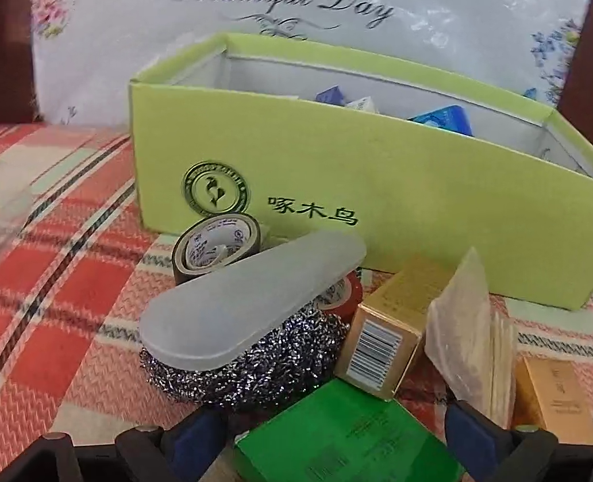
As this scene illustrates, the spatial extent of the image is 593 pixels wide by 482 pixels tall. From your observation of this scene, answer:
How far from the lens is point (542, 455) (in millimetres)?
73

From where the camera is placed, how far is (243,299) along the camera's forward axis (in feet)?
0.426

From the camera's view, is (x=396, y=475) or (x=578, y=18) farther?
(x=578, y=18)

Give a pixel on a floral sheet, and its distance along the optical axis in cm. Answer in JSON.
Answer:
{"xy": [284, 2], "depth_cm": 30.1}

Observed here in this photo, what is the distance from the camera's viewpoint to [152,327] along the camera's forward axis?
10.6 cm

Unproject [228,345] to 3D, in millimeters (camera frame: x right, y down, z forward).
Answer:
(-18, 28, 111)

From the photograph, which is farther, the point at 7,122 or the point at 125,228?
the point at 7,122

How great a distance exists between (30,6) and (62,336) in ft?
1.130

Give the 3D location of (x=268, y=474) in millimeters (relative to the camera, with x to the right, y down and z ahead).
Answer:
(-10, 71, 117)

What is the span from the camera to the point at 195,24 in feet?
1.045

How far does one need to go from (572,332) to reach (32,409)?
0.286m

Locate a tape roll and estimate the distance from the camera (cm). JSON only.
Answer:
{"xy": [215, 249], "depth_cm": 16.9}

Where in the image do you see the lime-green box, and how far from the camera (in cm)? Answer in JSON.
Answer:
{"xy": [399, 203], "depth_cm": 20.5}

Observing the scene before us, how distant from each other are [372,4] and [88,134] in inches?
10.36

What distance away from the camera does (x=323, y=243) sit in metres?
0.191

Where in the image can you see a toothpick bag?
(473,340)

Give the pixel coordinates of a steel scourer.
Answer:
(249, 363)

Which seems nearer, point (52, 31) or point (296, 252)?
point (296, 252)

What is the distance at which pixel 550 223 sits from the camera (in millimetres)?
195

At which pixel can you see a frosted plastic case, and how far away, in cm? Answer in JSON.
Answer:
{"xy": [249, 306], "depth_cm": 12.8}

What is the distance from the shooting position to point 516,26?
27.8 cm

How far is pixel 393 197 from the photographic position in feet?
0.667
